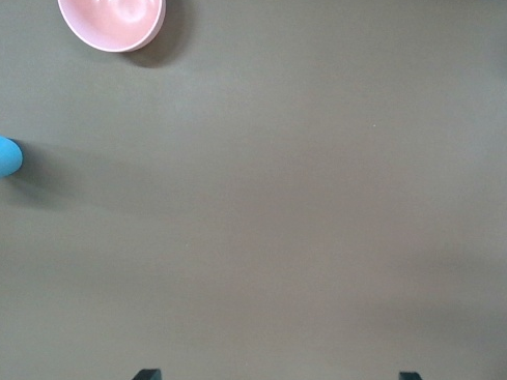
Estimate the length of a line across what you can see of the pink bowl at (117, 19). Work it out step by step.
True size ~ 12.7 cm
Opposite edges: (64, 18), (163, 18)
Apparent size = 163 - 64 = 99 px
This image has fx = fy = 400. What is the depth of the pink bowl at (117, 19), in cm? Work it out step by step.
Depth = focal length * true size / apparent size = 400 * 12.7 / 99 = 51.3 cm
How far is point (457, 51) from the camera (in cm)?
54.6
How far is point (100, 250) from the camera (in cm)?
63.8
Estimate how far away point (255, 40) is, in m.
0.556
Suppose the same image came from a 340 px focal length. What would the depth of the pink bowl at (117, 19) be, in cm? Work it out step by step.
Depth = focal length * true size / apparent size = 340 * 12.7 / 99 = 43.6 cm
